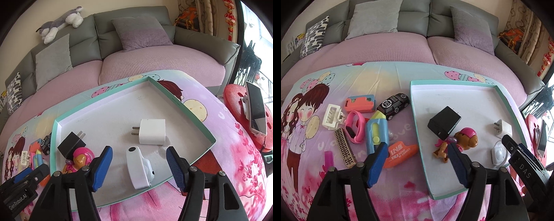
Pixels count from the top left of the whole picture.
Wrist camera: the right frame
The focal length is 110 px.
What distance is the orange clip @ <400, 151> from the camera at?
Around 152 millimetres
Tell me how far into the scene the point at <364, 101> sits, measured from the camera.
Around 196 millimetres
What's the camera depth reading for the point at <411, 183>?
Around 145 millimetres
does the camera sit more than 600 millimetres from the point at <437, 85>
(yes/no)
No
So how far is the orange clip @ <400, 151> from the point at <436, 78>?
Around 224 millimetres
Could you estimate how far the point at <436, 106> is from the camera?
Around 226 millimetres
